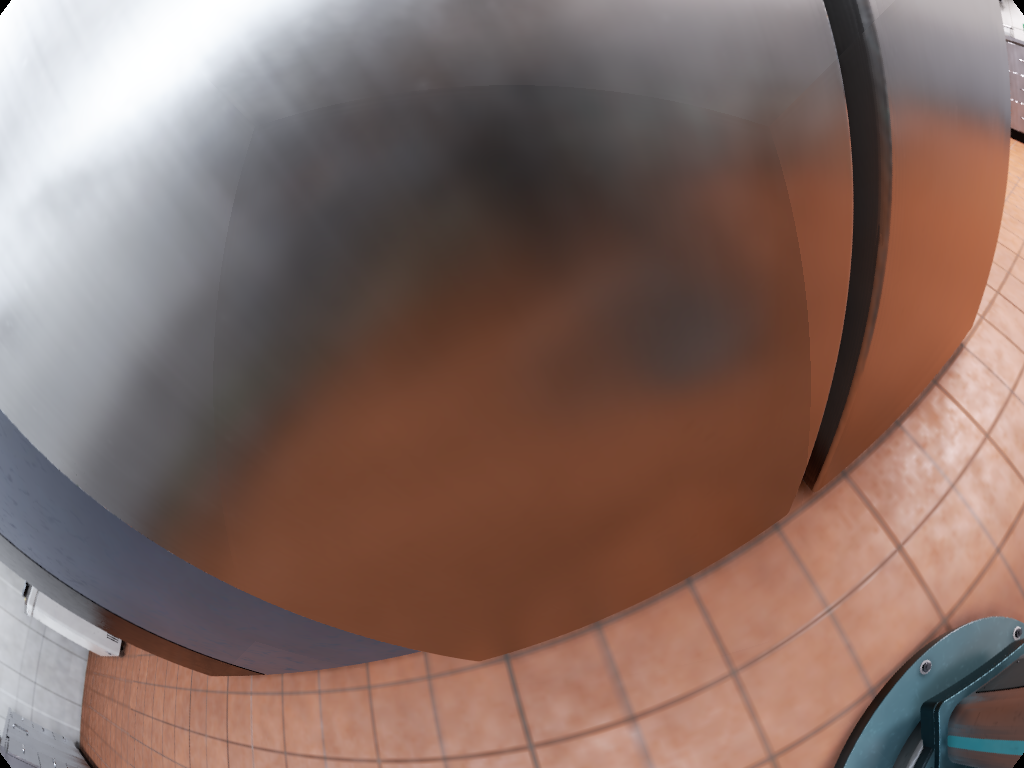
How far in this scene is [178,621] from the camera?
1.396ft

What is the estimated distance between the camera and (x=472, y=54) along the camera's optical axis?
10.6cm

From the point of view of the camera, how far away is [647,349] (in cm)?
21.6

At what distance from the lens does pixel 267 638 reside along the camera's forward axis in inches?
19.45

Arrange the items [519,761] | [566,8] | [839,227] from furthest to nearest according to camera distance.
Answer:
[519,761], [839,227], [566,8]

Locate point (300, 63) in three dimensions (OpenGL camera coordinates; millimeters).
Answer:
(-80, 121, -91)

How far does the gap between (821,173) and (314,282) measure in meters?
0.30

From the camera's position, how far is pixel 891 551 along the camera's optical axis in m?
0.41

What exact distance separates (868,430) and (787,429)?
0.35m

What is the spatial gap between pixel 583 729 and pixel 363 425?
0.70 m

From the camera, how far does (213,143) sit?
0.10 metres

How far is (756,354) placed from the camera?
0.806 feet

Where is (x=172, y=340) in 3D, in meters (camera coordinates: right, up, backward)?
(-0.174, 0.022, -0.140)

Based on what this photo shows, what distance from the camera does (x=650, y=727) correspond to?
0.44m

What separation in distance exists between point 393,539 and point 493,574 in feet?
0.42

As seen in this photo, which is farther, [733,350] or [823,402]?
[823,402]

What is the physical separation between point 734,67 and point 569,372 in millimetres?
194

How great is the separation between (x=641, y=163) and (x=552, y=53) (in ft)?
0.21

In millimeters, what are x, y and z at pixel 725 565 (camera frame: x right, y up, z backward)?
(406, -345, -588)

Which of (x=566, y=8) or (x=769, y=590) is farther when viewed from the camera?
(x=769, y=590)

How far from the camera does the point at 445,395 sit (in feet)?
0.67

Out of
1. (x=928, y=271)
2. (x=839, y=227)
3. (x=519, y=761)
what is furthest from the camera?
(x=519, y=761)

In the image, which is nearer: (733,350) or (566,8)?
(566,8)
